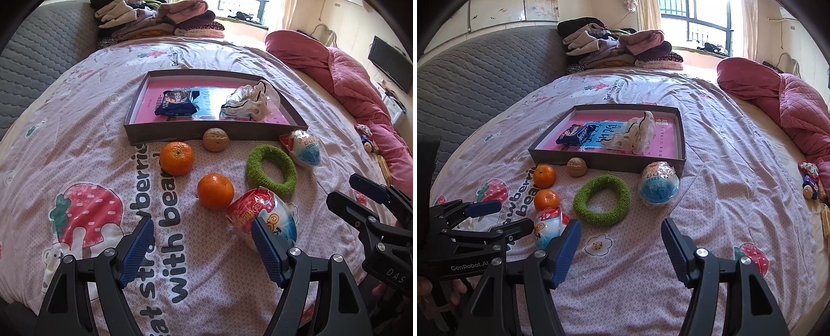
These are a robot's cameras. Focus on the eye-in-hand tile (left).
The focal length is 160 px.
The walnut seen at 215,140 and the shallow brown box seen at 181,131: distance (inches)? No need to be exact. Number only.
2
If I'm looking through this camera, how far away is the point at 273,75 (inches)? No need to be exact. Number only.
17
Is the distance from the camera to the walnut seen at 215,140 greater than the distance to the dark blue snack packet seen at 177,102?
no
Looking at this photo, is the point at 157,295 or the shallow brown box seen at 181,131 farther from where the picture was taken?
shallow brown box seen at 181,131
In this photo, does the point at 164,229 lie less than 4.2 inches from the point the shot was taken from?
no
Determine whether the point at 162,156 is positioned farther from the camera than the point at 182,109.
no
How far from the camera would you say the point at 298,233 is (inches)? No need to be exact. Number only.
6
